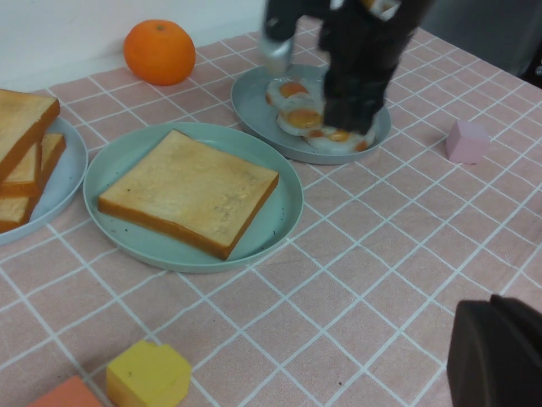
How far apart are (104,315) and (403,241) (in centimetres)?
27.0

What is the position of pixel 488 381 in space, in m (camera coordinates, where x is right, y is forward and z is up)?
(0.037, 0.085, -0.030)

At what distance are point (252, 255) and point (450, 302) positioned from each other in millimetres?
173

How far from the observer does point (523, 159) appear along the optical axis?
618 millimetres

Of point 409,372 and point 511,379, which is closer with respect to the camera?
point 511,379

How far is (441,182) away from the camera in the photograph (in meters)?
0.55

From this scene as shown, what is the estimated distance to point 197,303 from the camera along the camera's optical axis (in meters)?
0.38

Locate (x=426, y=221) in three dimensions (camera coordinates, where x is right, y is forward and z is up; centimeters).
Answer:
(15.5, 50.4, -1.8)

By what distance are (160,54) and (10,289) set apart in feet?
1.00

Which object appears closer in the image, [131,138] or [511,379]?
[511,379]

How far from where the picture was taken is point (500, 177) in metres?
0.58

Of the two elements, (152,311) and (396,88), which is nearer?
(152,311)

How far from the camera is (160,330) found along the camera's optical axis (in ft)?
1.17

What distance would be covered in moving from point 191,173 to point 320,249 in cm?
13.3

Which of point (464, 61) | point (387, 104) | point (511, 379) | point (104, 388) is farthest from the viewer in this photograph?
point (464, 61)

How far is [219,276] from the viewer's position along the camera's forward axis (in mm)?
401

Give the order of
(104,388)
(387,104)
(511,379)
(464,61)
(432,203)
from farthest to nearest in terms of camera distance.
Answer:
(464,61) → (387,104) → (432,203) → (104,388) → (511,379)

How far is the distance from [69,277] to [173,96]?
0.28m

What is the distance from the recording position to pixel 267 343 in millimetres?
362

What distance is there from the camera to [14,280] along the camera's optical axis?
1.201ft

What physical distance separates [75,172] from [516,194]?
45.4 cm

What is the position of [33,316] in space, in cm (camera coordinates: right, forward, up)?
(-15.8, 34.6, -7.5)

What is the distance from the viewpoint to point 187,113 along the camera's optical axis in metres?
0.57
